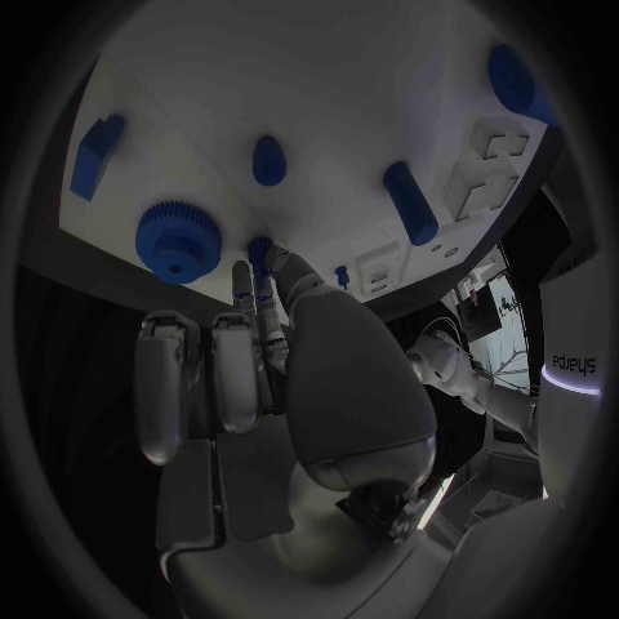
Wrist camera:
Query: Tell me the distance from the camera to the blue gear at (178,237). Reply in plain English.
Result: The estimated depth of the blue gear at (178,237) from the camera is 3.3in.
Query: What's the depth of the spot at pixel (355,279) in this frame? Reply in plain English.
Result: The spot at pixel (355,279) has a depth from the camera of 9.0in.
Query: What depth does the camera see the spot at pixel (377,216) at? Reply in plain English.
Result: In camera coordinates, the spot at pixel (377,216) has a depth of 4.4in.
Query: In this picture, how far from the camera is the spot at pixel (214,298)? Reply in plain English.
Result: The image puts the spot at pixel (214,298) at a depth of 7.3in.
Query: Tell me how far into the scene the spot at pixel (388,234) sits, measured from the camera. Reply in plain English.
Result: The distance from the camera to the spot at pixel (388,234) is 6.1in.
